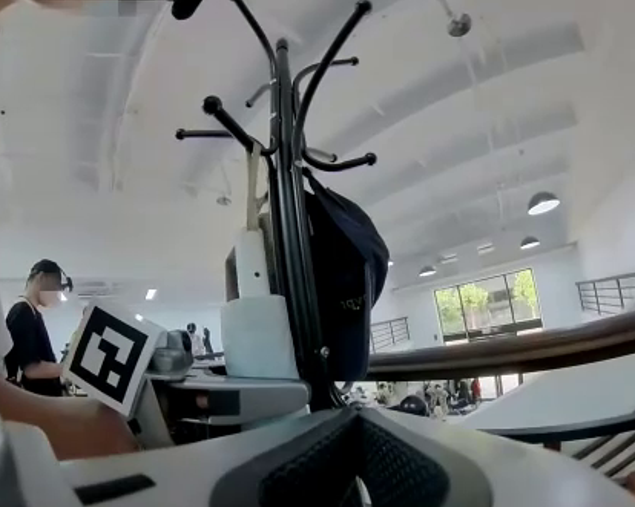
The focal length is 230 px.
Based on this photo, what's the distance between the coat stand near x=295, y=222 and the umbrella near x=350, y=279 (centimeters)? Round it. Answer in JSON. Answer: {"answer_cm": 10}
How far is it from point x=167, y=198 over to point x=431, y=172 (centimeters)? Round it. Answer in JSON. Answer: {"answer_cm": 456}
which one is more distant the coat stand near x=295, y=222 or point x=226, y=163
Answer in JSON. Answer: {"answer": "point x=226, y=163"}
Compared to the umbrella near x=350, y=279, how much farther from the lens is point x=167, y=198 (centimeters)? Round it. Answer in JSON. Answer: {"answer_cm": 344}
